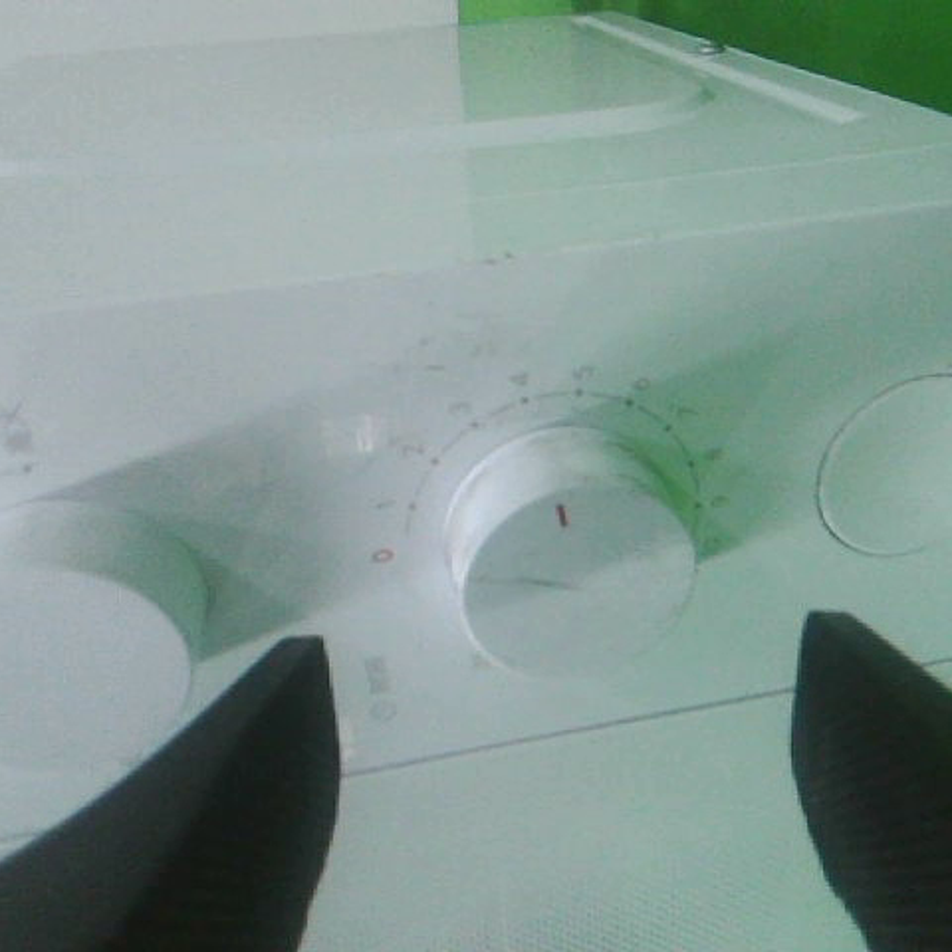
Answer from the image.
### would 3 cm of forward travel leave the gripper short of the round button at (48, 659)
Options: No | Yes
No

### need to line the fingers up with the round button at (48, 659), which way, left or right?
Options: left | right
left

